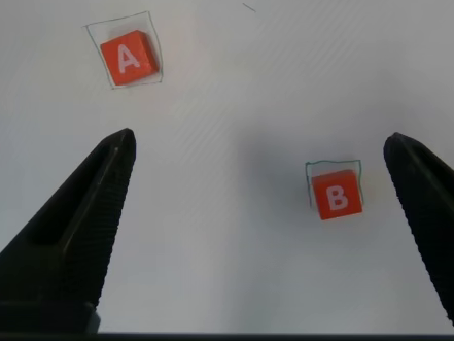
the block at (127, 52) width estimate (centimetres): 3.3
